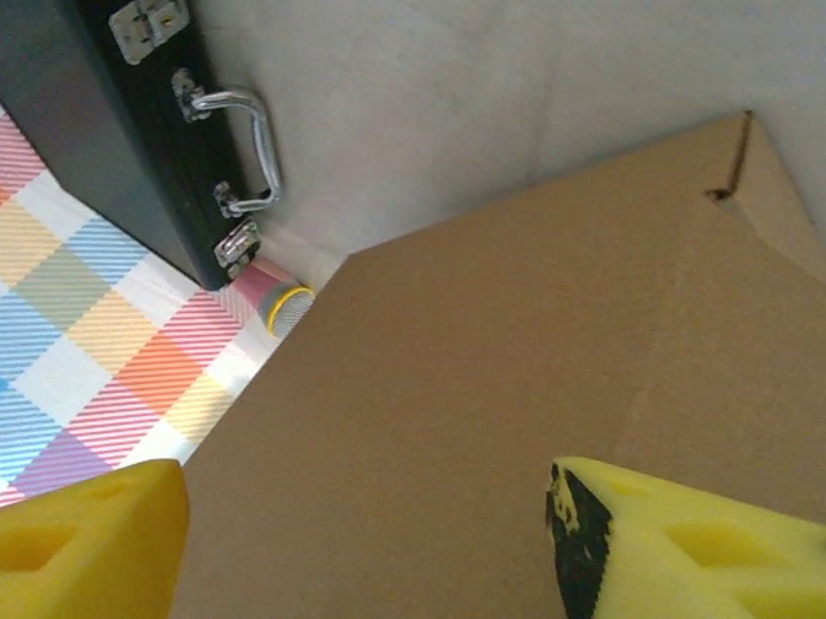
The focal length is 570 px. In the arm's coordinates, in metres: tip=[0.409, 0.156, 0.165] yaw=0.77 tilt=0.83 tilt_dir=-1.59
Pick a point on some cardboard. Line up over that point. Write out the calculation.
Cardboard: at (612, 315)
Spot straight below the gripper: (697, 27)
Offset right in the picture ≈ 0.020 m (measured parallel to the ground, though from here the point appears left of the landing spot)
Offset up in the picture ≈ -0.028 m
Picture right, in the arm's axes = (cos(yaw), sin(yaw)) = (cos(0.77), sin(0.77)) = (0.718, 0.696)
Picture up, in the arm's axes = (-sin(yaw), cos(yaw)) = (-0.696, 0.718)
Move = offset right · picture right + offset up · picture up = 0.020 · (0.718, 0.696) + (-0.028) · (-0.696, 0.718) = (0.034, -0.006) m
Target = tip + move = (0.409, 0.156) + (0.034, -0.006) = (0.443, 0.150) m
Distance to move = √(0.034² + (-0.006)²) = 0.035 m
Lined up before moving (within 0.02 m)? 0.035 ≥ 0.02, so no
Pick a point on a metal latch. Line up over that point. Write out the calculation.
Metal latch: at (157, 16)
Spot straight below the gripper: (697, 27)
Offset right in the picture ≈ -0.215 m
Offset up in the picture ≈ -0.062 m
Picture right, in the arm's axes = (cos(yaw), sin(yaw)) = (cos(0.77), sin(0.77)) = (0.718, 0.696)
Picture up, in the arm's axes = (-sin(yaw), cos(yaw)) = (-0.696, 0.718)
Move = offset right · picture right + offset up · picture up = -0.215 · (0.718, 0.696) + (-0.062) · (-0.696, 0.718) = (-0.111, -0.194) m
Target = tip + move = (0.409, 0.156) + (-0.111, -0.194) = (0.298, -0.038) m
Distance to move = √((-0.111)² + (-0.194)²) = 0.224 m
Lined up before moving (within 0.02 m)? 0.224 ≥ 0.02, so no
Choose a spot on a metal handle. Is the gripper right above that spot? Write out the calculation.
Metal handle: at (199, 105)
Spot straight below the gripper: (697, 27)
Offset right in the picture ≈ -0.210 m
Offset up in the picture ≈ -0.117 m
Picture right, in the arm's axes = (cos(yaw), sin(yaw)) = (cos(0.77), sin(0.77)) = (0.718, 0.696)
Picture up, in the arm's axes = (-sin(yaw), cos(yaw)) = (-0.696, 0.718)
Move = offset right · picture right + offset up · picture up = -0.210 · (0.718, 0.696) + (-0.117) · (-0.696, 0.718) = (-0.069, -0.230) m
Target = tip + move = (0.409, 0.156) + (-0.069, -0.230) = (0.340, -0.074) m
Distance to move = √((-0.069)² + (-0.230)²) = 0.240 m
Lined up (within 0.02 m)? 0.240 ≥ 0.02, so no
